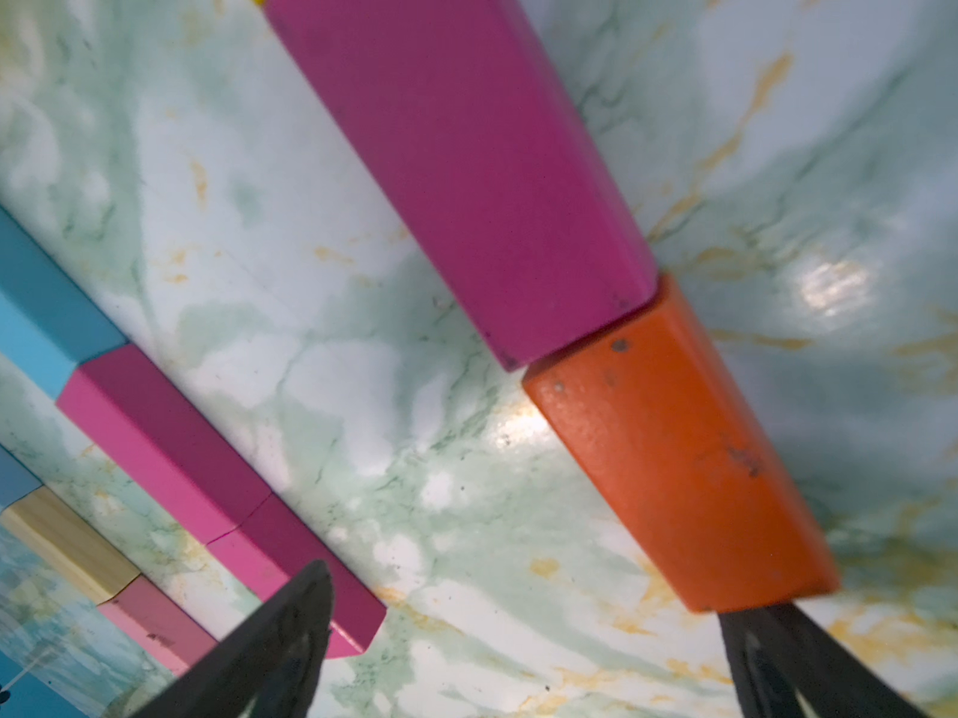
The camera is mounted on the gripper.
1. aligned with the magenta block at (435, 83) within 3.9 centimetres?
No
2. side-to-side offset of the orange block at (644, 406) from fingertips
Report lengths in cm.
2.0 centimetres to the right
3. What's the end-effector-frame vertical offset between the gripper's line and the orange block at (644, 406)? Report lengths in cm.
5.2 centimetres up
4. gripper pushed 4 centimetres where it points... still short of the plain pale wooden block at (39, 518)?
Yes
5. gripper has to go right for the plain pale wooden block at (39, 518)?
No
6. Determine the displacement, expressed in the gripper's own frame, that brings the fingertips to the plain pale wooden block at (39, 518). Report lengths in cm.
22.5 centimetres to the left / 6.1 centimetres down / 7.2 centimetres forward
